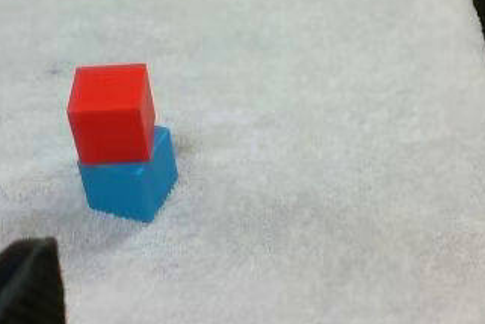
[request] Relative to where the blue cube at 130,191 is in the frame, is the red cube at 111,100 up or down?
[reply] up
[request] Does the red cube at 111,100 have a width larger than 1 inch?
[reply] yep
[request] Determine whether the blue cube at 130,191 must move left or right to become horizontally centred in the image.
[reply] right
